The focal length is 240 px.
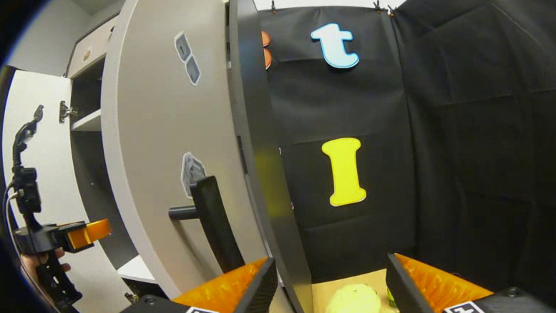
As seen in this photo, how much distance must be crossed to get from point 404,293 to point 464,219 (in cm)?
92.7

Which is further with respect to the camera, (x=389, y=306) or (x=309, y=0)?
(x=309, y=0)

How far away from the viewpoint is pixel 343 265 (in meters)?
1.015

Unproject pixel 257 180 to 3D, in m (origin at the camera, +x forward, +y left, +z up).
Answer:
(0.356, 0.033, -0.042)

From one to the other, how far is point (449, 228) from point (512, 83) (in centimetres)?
74.8

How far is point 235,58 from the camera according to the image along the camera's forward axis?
0.347m

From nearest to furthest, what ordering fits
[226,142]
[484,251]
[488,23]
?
[226,142] → [488,23] → [484,251]

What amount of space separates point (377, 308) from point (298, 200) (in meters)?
0.613

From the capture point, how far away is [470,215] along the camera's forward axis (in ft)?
2.090

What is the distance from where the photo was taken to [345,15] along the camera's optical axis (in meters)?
0.959

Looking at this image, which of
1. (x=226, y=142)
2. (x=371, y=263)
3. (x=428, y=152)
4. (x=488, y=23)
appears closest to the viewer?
(x=226, y=142)

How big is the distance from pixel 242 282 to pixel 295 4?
1.329 metres

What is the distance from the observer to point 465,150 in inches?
25.39

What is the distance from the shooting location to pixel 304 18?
38.00 inches

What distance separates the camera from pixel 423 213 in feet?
3.050

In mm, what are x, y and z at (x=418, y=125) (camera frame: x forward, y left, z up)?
(912, -639, 167)

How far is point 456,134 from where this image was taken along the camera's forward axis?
68.3 centimetres

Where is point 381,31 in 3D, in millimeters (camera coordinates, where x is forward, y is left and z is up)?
(952, -497, 750)

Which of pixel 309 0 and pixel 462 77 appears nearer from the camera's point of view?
pixel 462 77

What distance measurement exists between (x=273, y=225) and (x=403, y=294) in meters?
0.306

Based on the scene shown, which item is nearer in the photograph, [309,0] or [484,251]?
[484,251]

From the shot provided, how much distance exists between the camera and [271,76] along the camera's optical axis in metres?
0.976

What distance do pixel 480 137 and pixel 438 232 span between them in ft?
1.872
